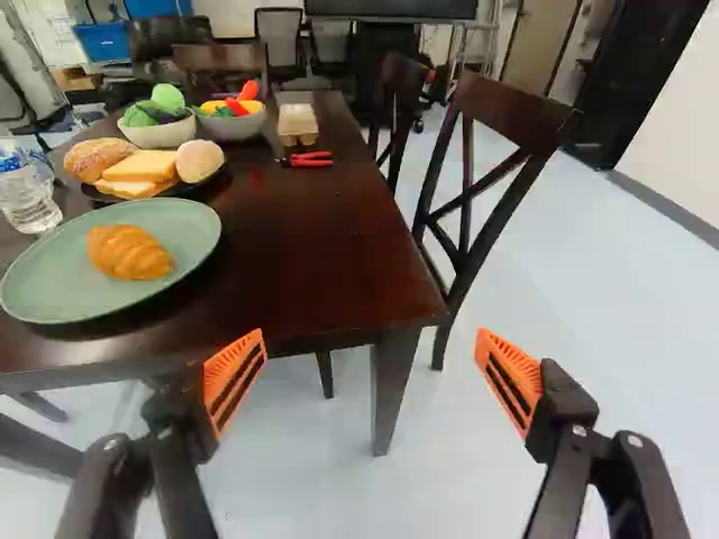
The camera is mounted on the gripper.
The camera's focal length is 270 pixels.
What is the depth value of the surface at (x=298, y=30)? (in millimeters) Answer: About 2426 millimeters from the camera.
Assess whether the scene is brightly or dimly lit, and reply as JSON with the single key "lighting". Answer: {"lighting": "bright"}
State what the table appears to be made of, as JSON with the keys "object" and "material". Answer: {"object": "table", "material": "wood"}
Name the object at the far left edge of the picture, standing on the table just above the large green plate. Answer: A clear plastic water bottle
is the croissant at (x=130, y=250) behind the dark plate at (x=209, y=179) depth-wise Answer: no
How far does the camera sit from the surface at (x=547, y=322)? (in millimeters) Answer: It's about 1173 millimeters away.
